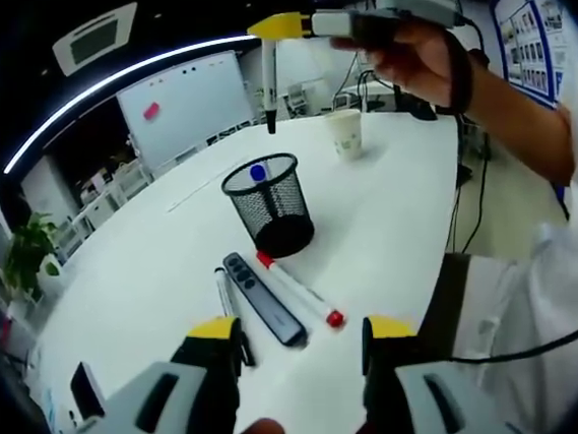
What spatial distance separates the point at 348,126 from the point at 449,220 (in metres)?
0.244

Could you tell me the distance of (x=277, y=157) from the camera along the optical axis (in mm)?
255

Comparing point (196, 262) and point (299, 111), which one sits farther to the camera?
point (299, 111)

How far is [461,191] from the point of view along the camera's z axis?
4.134 ft

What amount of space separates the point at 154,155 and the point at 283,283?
129.7 cm

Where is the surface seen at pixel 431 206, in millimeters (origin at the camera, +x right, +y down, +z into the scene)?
(184, -13, 233)

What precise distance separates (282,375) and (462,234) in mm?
1368

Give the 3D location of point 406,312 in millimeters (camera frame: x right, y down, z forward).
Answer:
(98, 82, 148)

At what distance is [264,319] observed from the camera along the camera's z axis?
178 millimetres

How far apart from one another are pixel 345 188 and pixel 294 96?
4.629 meters

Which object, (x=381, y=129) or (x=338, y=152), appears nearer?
(x=338, y=152)

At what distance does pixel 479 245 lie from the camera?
86.7 cm

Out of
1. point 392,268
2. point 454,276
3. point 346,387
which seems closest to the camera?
point 346,387

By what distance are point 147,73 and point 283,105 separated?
3284mm

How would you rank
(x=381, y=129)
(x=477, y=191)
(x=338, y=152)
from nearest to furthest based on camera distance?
(x=338, y=152) → (x=381, y=129) → (x=477, y=191)

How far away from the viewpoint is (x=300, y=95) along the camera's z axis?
424.2cm

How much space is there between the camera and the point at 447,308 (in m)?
0.238

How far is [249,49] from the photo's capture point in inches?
183.54

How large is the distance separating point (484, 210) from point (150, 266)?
176.3 cm

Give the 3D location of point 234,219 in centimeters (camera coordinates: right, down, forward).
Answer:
(-9.6, 0.4, 36.4)

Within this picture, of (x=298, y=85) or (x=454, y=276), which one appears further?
(x=298, y=85)

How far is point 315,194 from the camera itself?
0.344 metres

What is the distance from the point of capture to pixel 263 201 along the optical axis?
208mm
